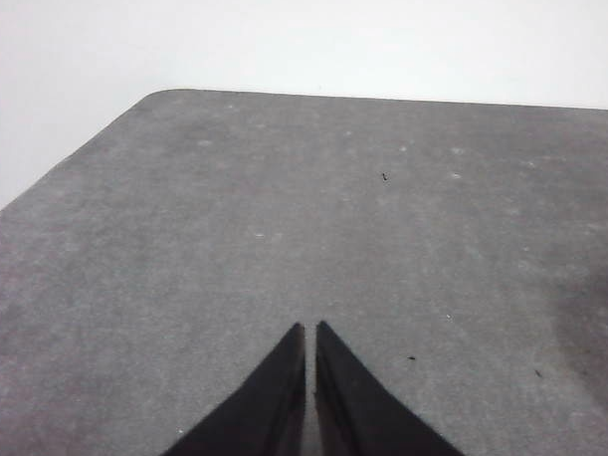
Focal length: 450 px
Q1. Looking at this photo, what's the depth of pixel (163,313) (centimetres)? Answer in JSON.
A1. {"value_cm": 30.4}

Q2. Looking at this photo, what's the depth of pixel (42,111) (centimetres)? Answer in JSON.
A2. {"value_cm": 74.8}

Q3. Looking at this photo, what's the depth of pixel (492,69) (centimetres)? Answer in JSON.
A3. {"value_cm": 69.1}

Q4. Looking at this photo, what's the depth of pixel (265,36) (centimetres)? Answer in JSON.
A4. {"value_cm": 68.0}

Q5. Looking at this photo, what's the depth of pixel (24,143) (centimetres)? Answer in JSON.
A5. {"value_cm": 77.8}

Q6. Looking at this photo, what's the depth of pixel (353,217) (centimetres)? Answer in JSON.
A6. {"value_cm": 41.3}

